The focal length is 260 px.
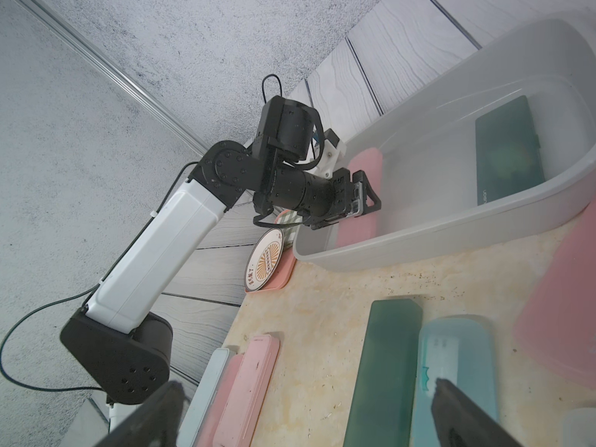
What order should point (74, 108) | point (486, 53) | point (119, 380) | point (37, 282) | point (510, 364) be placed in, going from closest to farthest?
1. point (510, 364)
2. point (119, 380)
3. point (486, 53)
4. point (37, 282)
5. point (74, 108)

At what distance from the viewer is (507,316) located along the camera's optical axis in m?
0.259

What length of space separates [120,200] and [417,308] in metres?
0.754

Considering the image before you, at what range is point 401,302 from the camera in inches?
13.23

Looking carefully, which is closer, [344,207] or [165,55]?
[344,207]

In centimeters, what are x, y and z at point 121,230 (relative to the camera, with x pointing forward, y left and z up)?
(69.9, 46.3, -2.0)

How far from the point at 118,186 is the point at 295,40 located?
0.567 metres

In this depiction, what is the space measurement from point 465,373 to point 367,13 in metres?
0.536

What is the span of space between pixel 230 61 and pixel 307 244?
0.483 meters

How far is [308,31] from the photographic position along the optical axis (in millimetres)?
568

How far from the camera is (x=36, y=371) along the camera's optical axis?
581 mm

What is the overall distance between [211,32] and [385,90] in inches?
16.71

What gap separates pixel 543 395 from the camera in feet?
0.681

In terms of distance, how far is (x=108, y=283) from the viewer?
0.289 m

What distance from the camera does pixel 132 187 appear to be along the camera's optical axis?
0.732 meters

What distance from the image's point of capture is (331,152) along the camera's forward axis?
1.296 ft

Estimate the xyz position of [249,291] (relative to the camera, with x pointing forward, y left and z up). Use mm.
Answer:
(732, 135, -183)

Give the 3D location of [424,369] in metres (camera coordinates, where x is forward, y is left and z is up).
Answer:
(0.274, -0.141, -0.152)

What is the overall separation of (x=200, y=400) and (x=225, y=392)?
3.54 inches

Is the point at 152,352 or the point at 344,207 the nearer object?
the point at 152,352

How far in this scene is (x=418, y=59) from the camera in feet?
1.523

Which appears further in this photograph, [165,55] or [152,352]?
[165,55]

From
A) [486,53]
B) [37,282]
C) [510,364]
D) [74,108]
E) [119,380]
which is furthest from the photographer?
[74,108]
